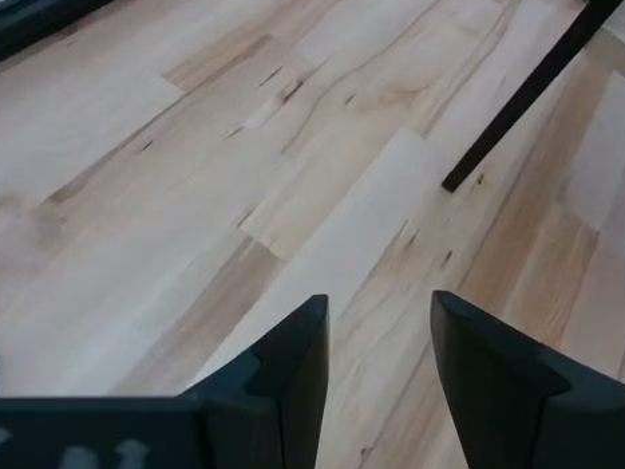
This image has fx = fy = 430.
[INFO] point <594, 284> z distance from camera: 31 centimeters
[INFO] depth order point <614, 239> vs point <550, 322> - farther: Point <614, 239>
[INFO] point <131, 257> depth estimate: 25 centimeters
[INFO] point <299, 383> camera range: 7 centimeters
